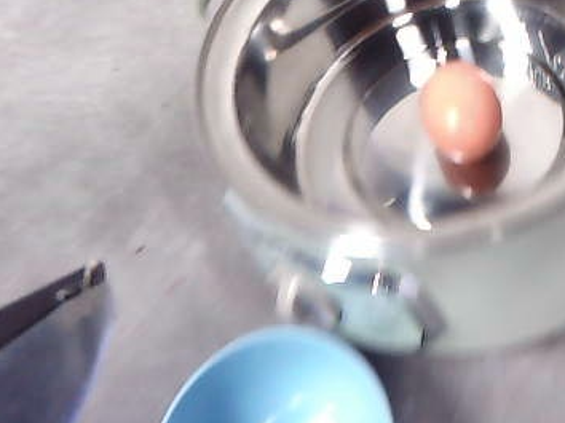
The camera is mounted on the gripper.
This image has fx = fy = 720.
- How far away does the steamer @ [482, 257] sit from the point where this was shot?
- 0.277 m.
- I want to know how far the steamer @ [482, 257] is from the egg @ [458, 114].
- 0.105 m.
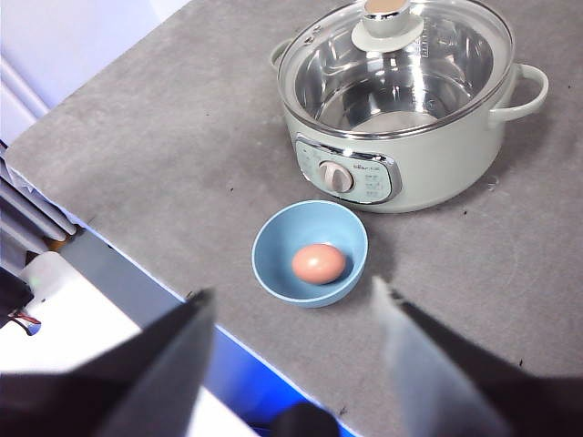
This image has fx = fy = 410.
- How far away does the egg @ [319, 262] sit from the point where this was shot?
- 0.422 m.
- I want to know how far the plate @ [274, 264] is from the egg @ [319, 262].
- 0.053 m.
